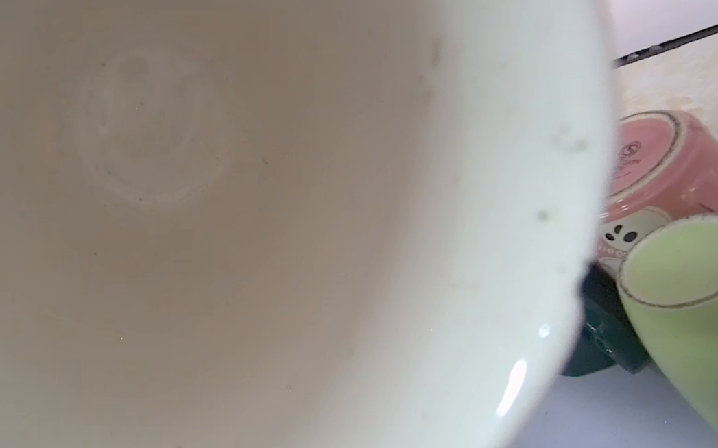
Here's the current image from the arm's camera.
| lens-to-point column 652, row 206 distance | 12.2 inches |
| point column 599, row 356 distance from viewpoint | 15.0 inches |
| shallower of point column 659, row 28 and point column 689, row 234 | point column 689, row 234 |
